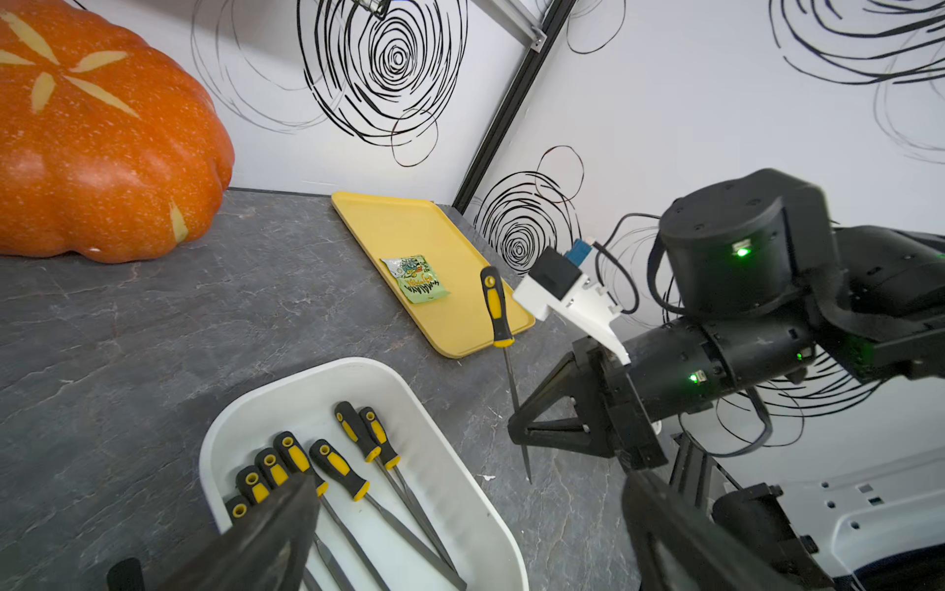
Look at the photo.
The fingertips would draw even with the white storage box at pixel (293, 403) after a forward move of 6.3 in.
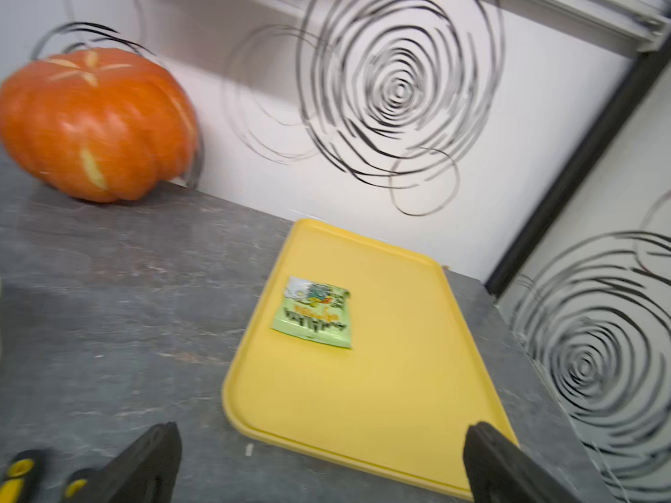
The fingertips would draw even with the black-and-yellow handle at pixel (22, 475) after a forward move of 1.4 in.
